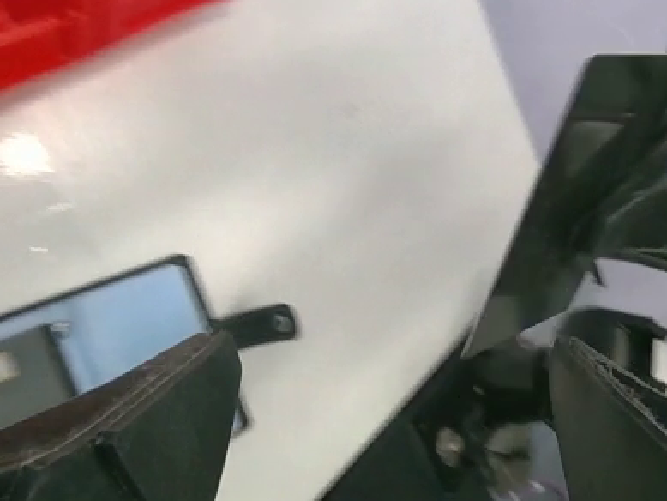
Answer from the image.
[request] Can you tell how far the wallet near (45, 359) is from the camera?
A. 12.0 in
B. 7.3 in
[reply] A
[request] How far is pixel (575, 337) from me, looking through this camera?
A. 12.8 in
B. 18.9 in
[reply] B
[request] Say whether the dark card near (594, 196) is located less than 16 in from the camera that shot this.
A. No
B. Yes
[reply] B
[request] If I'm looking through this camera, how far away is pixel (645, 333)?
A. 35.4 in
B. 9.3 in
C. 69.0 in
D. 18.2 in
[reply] D
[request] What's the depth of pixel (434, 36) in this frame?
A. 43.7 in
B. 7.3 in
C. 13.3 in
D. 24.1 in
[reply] D
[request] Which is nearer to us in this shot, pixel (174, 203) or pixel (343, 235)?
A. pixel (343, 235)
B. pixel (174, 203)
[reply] B
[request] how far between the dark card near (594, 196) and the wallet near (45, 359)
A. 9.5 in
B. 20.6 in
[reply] A
